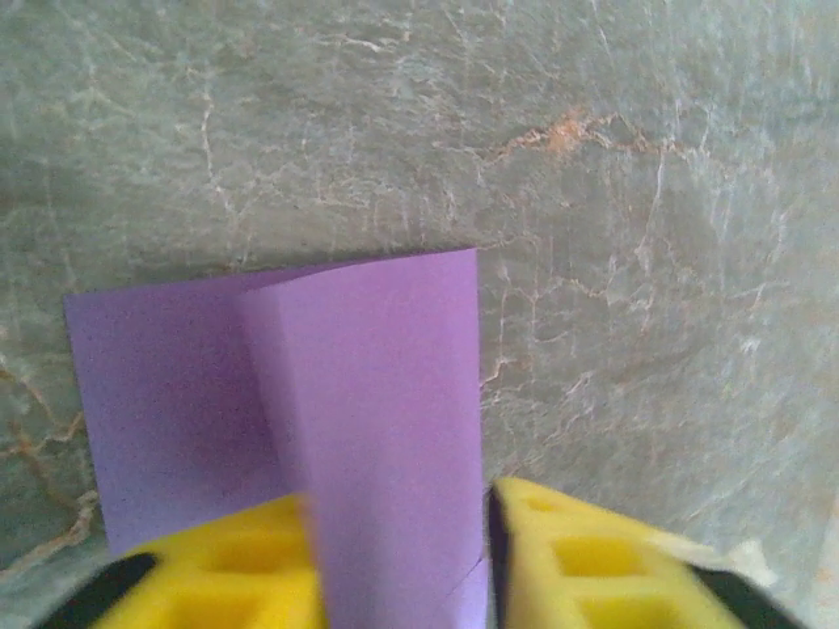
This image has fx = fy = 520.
How much approach distance remains between the fingertips and the paper at (237, 392)?
Depth-wise, along the approach, the paper at (237, 392) lies in front of the fingers by 1.3 cm.

lateral/vertical alignment correction for the paper at (237, 392)
In the wrist camera view, aligning the jaws with the paper at (237, 392) takes a move of 3.5 cm to the left and 1.6 cm up.

